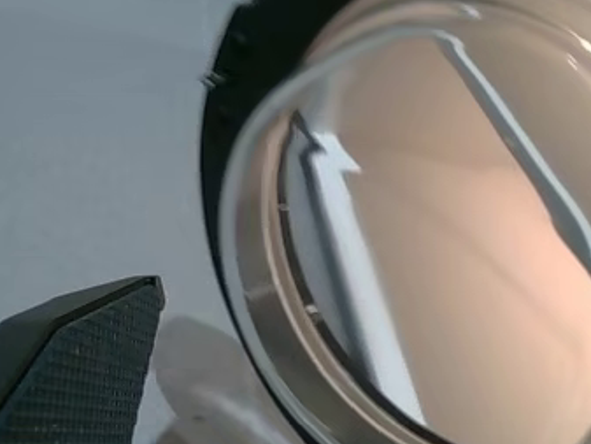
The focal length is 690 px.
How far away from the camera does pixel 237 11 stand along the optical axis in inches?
15.53

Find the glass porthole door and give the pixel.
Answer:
(486, 211)

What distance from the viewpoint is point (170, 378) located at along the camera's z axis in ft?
2.237

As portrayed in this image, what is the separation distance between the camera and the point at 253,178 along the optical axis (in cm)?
37.8

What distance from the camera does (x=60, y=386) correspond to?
85 mm

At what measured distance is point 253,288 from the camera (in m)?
0.398

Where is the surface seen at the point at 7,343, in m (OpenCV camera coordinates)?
(-0.034, 0.014, 0.085)

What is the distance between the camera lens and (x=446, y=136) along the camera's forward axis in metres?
0.315

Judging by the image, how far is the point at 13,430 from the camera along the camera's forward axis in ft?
0.245

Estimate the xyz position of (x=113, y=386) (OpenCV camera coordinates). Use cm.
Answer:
(-2.5, 2.3, 9.9)

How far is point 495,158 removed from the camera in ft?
0.994
